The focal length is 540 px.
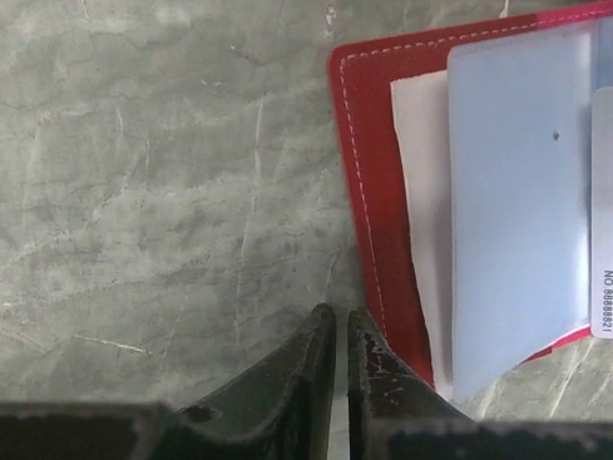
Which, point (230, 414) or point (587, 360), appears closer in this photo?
point (230, 414)

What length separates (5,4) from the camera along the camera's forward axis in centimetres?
12.0

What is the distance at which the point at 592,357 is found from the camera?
0.179m

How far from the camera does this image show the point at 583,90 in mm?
142

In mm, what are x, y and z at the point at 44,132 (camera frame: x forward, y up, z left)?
(127, 21, 57)

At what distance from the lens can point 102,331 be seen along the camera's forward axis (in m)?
0.140

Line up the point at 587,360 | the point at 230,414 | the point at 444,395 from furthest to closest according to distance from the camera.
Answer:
the point at 587,360 > the point at 444,395 > the point at 230,414

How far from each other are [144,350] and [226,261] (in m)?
0.031

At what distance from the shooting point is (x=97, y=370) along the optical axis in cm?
14.2

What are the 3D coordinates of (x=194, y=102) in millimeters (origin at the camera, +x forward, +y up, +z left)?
(132, 30, 26)

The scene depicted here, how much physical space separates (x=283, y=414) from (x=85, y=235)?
3.14 inches

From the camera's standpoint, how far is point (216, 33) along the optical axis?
12.9 centimetres

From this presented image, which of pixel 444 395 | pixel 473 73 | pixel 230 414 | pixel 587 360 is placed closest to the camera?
pixel 230 414

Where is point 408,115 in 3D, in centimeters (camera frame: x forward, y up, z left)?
(13.8, 2.9, -2.6)

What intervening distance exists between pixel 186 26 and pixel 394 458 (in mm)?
117

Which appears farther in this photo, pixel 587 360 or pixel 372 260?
pixel 587 360

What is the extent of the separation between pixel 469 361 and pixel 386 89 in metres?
0.077

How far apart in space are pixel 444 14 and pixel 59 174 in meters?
0.102

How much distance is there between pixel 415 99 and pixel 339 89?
20 mm

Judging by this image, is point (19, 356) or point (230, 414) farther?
point (19, 356)

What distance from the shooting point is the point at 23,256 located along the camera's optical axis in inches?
5.18

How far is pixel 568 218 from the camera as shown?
15.0cm

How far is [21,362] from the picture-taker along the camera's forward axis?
13.7 centimetres
